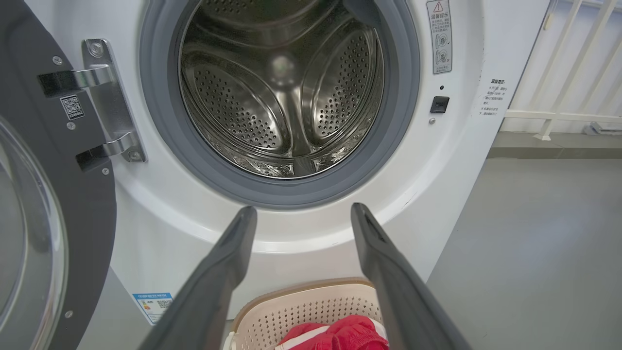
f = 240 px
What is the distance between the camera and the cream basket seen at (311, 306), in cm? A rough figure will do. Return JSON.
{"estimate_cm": 43}

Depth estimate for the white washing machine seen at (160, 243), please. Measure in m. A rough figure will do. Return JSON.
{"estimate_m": 0.33}

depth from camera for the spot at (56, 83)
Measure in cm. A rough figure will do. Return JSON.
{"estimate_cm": 18}

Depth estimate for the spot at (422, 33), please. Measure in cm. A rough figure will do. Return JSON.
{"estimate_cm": 25}

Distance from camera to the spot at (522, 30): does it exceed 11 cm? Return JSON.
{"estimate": true}

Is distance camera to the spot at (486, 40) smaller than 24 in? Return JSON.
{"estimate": true}

